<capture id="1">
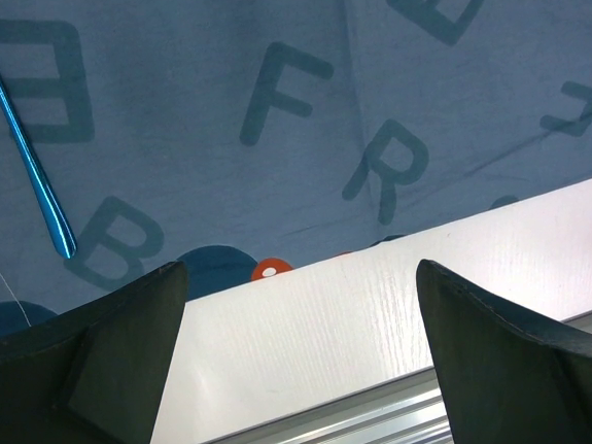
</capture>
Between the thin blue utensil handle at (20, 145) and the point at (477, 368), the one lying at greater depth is the thin blue utensil handle at (20, 145).
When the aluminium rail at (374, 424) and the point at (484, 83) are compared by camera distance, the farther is the aluminium rail at (374, 424).
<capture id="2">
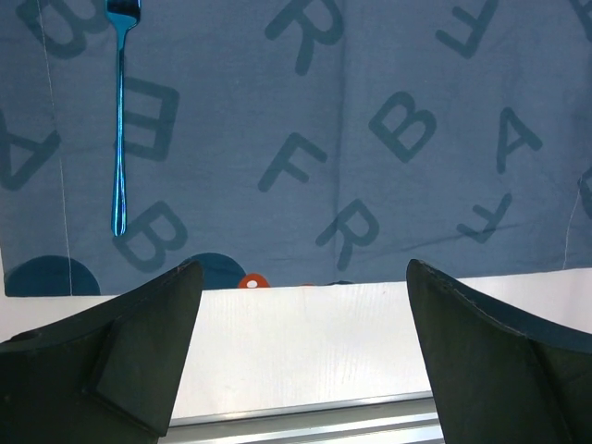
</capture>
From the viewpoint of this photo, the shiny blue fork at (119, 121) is 27 centimeters away.
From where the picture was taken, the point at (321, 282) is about 34 centimeters away.
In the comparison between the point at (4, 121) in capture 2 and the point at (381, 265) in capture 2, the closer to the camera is the point at (4, 121) in capture 2.
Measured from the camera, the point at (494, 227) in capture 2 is 36 centimeters away.
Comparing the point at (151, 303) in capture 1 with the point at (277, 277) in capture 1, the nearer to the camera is the point at (151, 303) in capture 1.
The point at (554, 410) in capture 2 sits 6 centimeters from the camera.
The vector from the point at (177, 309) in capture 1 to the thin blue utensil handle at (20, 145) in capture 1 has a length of 14 centimeters.
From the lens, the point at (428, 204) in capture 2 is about 34 centimeters away.
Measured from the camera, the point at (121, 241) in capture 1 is 24 centimeters away.
